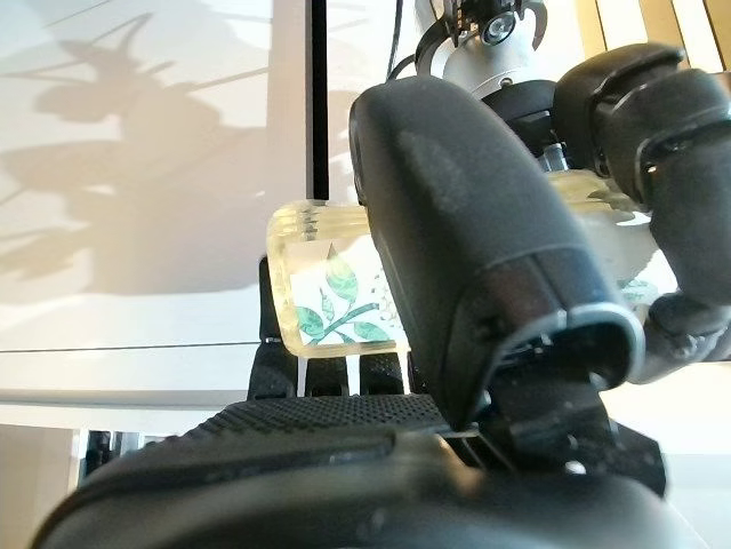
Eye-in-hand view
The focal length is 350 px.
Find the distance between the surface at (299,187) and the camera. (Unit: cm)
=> The estimated depth of the surface at (299,187) from the camera is 30.1 cm.
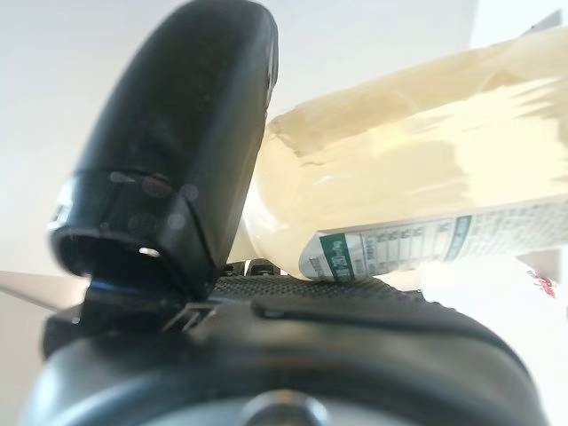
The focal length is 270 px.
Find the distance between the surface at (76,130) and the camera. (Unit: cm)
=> The estimated depth of the surface at (76,130) from the camera is 25.4 cm.
